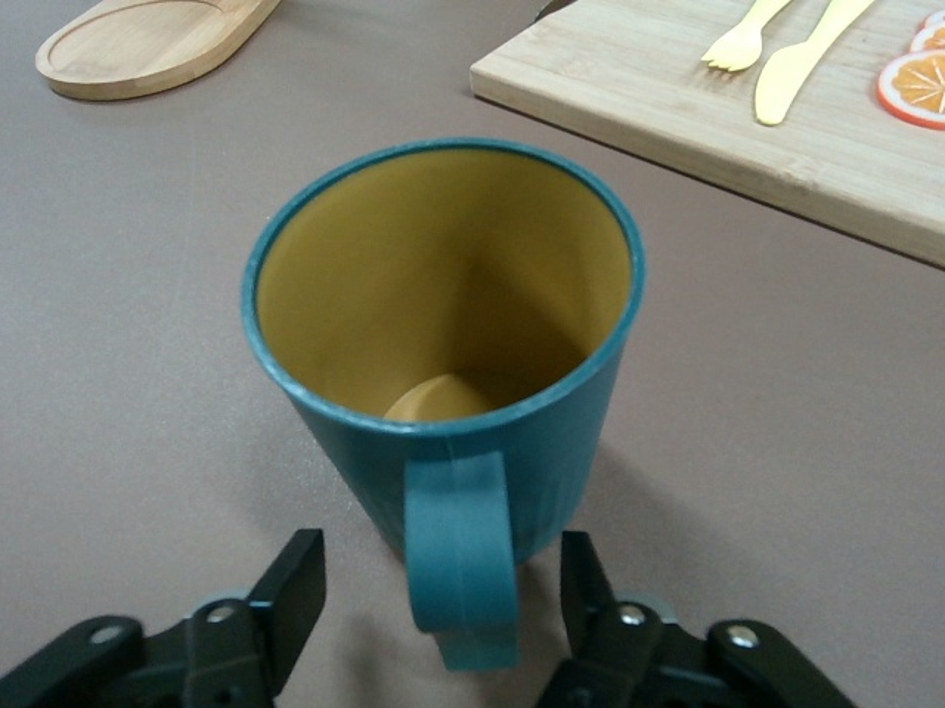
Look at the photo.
Across and up/down, how far is the cup seen at <445, 291> from where the TCP is pointing (centimetres)? Answer: right by 0.0 / up by 8.2
The cup seen at <445, 291> — how far ahead of the fingertips along the approach axis (centimetres)? Digits only. Answer: 2.3
